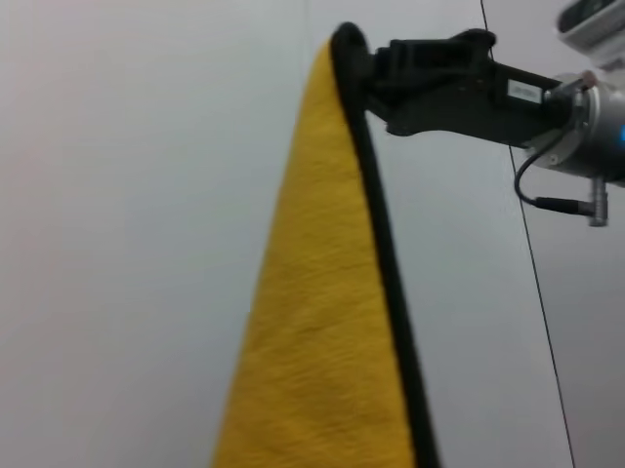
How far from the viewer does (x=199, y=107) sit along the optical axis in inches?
22.49

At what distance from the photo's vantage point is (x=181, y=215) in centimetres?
52.9

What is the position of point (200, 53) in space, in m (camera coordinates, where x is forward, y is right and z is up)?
(0.590, -0.104, 0.182)

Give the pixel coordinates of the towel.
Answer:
[322, 331]

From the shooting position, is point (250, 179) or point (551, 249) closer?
point (250, 179)

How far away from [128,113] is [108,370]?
0.222 metres

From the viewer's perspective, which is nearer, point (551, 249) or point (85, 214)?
point (85, 214)

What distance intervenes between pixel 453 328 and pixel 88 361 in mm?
432

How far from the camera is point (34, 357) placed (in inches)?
16.82

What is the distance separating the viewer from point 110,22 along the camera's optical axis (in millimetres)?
540

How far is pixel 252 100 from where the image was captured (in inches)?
24.18

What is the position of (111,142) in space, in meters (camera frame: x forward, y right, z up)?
(0.508, -0.165, 0.080)

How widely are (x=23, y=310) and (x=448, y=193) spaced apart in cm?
53.5

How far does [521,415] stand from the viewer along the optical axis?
0.745m

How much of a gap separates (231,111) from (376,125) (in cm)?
21.3

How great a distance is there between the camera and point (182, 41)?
0.581 m

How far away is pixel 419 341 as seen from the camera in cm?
67.4

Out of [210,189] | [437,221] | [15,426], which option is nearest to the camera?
[15,426]
